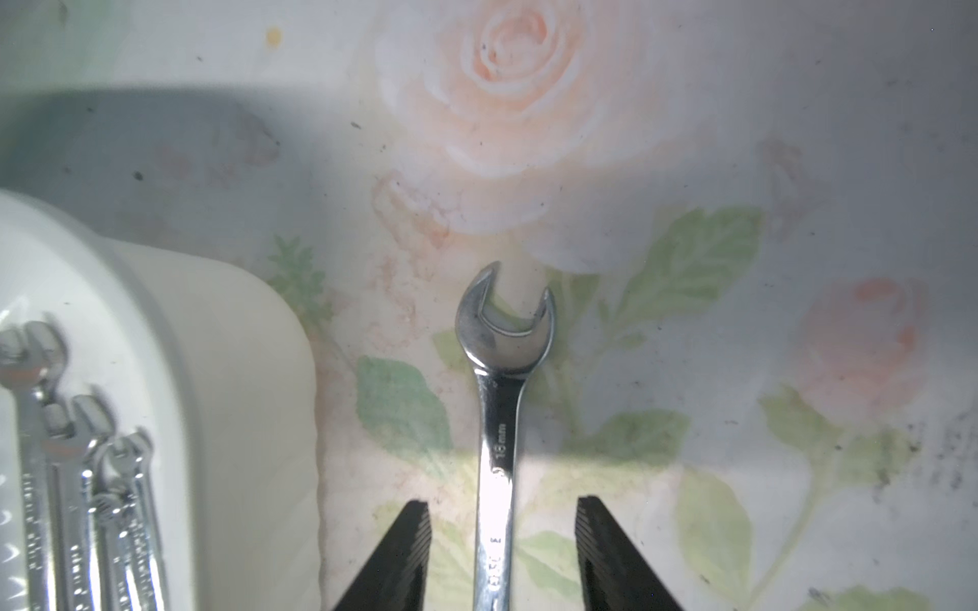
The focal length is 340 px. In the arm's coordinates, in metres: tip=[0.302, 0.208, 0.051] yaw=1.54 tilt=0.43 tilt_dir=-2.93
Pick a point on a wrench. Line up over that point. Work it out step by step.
Wrench: at (504, 353)
Spot straight below the gripper: (502, 454)
Offset right in the picture ≈ 0.001 m
Offset up in the picture ≈ 0.035 m
Picture right, in the arm's axes = (cos(yaw), sin(yaw)) = (cos(1.54), sin(1.54)) = (0.031, 1.000)
Picture up, in the arm's axes = (-sin(yaw), cos(yaw)) = (-1.000, 0.031)
Move = offset right × picture right + offset up × picture up = 0.001 × (0.031, 1.000) + 0.035 × (-1.000, 0.031) = (-0.035, 0.002) m
New position = tip + move = (0.302, 0.208) + (-0.035, 0.002) = (0.267, 0.210) m
Distance to move = √((-0.035)² + 0.002²) = 0.035 m
Lined up to begin with (within 0.02 m)? 0.035 ≥ 0.02, so no
